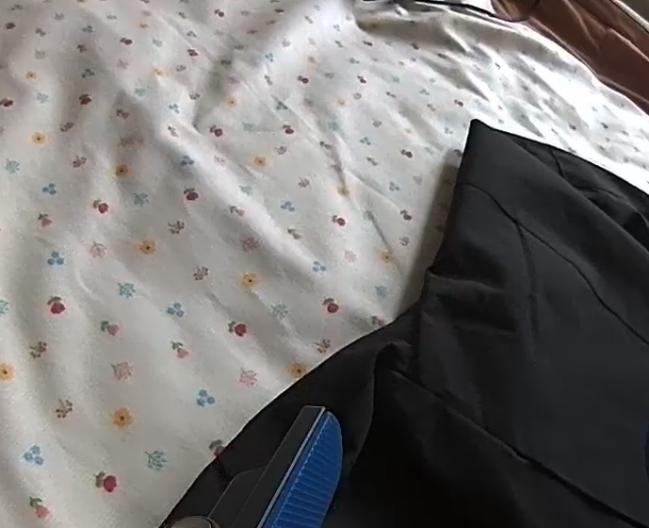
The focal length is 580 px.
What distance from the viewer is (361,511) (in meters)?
0.19

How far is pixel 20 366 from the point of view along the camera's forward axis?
190 mm

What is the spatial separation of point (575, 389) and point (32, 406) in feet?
0.72

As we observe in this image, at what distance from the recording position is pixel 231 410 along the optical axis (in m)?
0.21

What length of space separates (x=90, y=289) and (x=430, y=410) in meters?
0.14

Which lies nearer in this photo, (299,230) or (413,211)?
(299,230)

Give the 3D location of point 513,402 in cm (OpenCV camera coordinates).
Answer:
(7.4, 5.6, 22.0)

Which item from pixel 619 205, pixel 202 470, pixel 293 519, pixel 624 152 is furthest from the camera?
pixel 624 152

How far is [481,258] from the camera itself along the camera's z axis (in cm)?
26.5

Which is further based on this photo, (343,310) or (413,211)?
(413,211)

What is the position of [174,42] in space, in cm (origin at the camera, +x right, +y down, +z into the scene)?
(-9.7, -13.0, 32.7)

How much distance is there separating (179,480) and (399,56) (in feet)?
1.09

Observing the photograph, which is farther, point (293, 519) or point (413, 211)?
point (413, 211)

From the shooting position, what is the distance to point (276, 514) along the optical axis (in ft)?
0.28

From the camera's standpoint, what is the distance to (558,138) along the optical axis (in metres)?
0.42

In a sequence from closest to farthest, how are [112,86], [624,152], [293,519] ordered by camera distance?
[293,519] < [112,86] < [624,152]

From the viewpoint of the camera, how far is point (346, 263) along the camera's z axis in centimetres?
27.3

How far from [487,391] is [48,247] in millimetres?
189

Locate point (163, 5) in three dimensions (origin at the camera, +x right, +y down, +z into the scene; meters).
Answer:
(-0.115, -0.165, 0.347)

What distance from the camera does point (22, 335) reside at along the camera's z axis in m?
0.20

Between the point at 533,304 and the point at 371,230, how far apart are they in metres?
0.09

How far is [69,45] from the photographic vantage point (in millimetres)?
291

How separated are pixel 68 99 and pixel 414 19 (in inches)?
10.97
